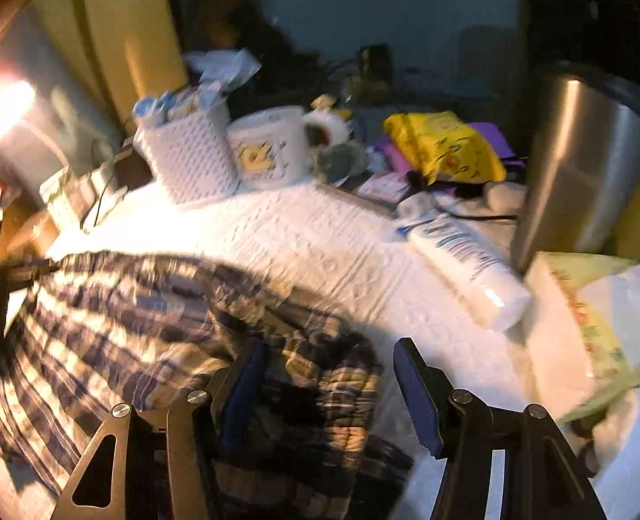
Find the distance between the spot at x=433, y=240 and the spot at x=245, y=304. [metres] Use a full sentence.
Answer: Going straight from the spot at x=433, y=240 to the spot at x=245, y=304 covers 0.135 metres.
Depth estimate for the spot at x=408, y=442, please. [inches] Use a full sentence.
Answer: The spot at x=408, y=442 sits 4.2 inches from the camera.
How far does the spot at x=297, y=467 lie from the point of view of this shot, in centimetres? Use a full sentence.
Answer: From where the picture was taken, the spot at x=297, y=467 is about 9.1 centimetres away.
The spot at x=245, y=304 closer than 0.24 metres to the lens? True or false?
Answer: true
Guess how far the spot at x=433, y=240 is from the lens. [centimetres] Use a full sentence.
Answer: Along the camera's viewing axis, the spot at x=433, y=240 is 18.3 centimetres out.
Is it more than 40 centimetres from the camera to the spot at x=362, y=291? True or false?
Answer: false
